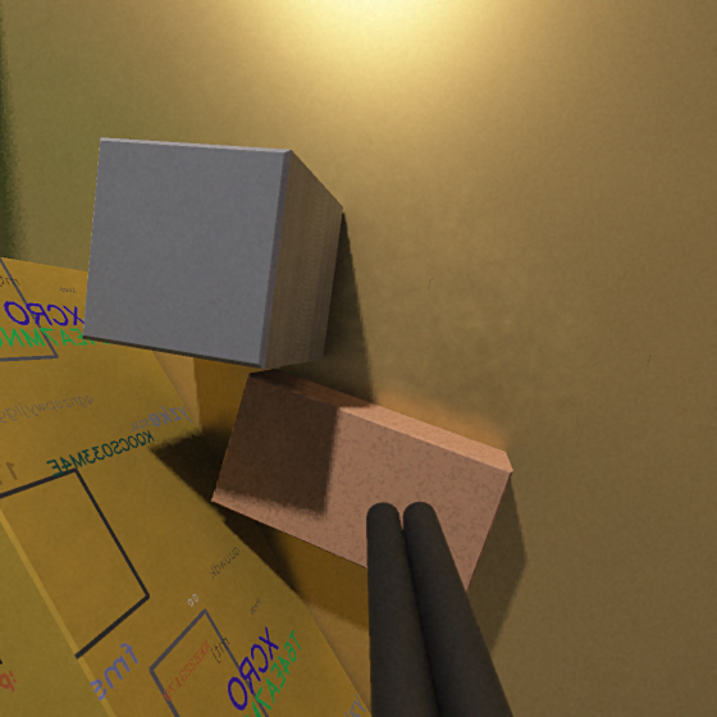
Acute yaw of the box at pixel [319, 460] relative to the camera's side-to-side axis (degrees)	18
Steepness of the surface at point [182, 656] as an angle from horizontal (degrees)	90
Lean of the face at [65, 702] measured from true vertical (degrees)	90
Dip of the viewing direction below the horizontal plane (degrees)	77
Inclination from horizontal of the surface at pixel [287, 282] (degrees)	90
